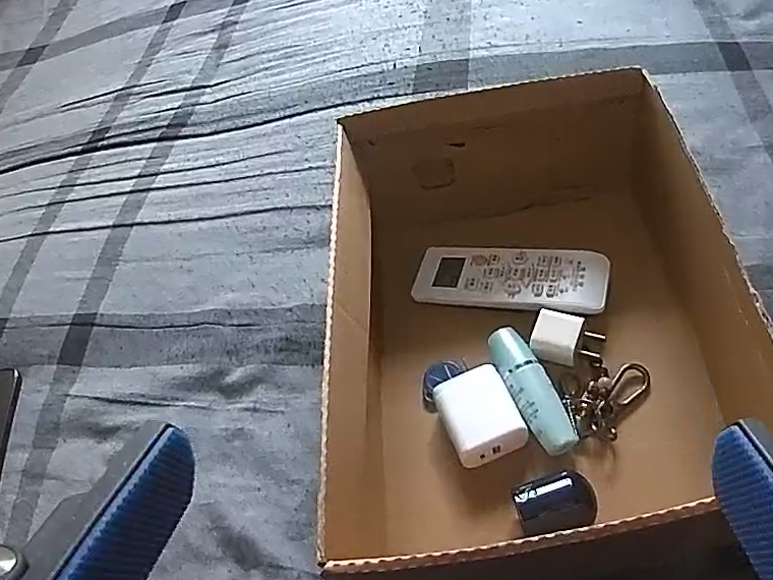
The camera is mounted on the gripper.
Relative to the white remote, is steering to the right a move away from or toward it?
Toward.
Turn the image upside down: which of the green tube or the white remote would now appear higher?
The green tube.
